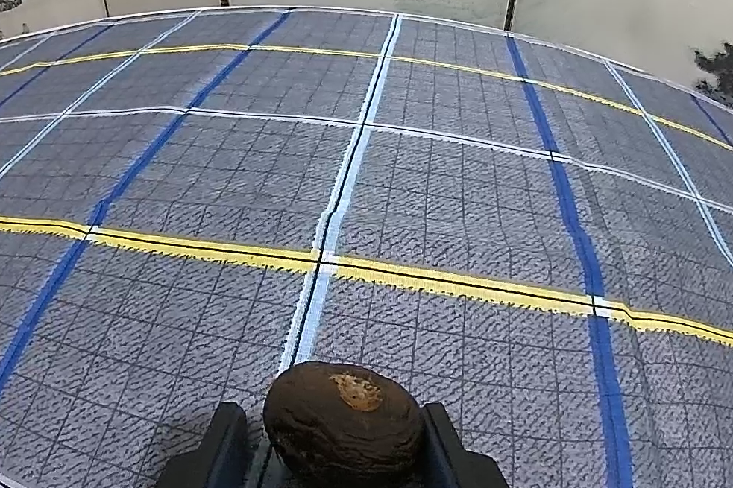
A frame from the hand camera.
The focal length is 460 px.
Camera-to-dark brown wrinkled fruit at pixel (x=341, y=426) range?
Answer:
0.100 m.
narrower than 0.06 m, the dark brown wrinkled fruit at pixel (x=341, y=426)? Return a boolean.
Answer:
True
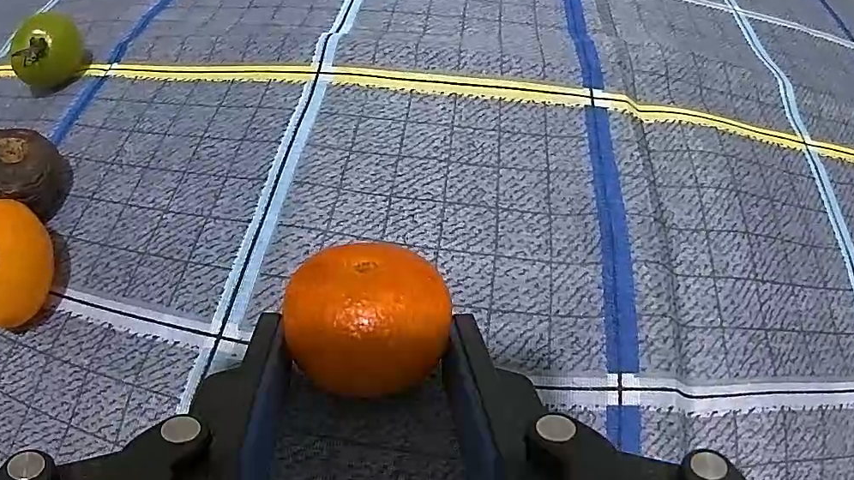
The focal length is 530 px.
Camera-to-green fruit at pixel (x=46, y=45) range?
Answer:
0.199 m.
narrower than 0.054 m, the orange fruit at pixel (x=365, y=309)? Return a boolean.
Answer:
True
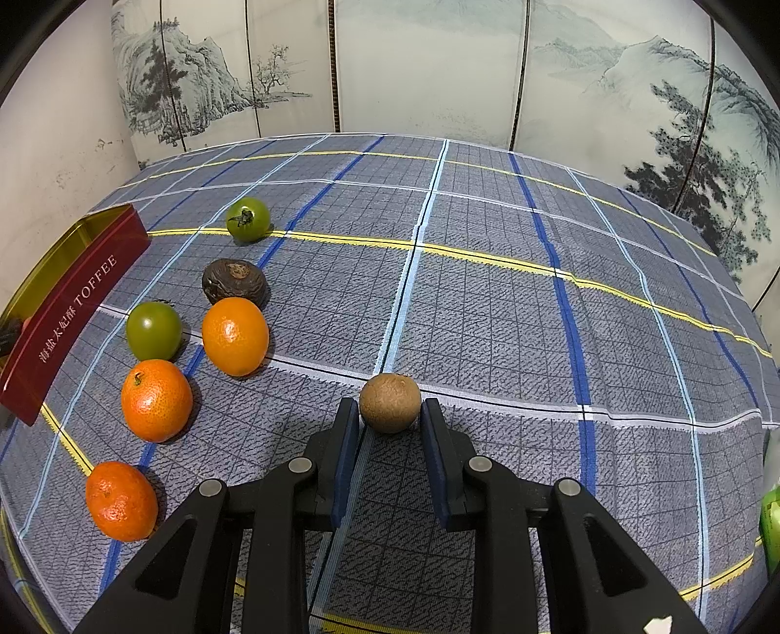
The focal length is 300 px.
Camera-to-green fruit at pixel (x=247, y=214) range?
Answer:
0.197 m.
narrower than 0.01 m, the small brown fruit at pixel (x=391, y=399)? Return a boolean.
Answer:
False
